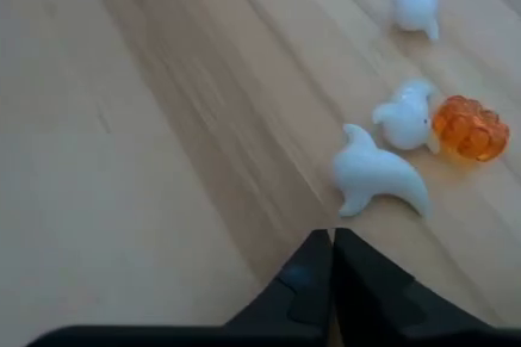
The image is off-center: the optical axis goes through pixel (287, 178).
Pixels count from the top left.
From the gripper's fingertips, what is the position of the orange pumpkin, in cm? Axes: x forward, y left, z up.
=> 1.1, -4.5, 3.4
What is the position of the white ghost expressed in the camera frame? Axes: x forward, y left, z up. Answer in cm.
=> 11.6, -2.6, 0.0
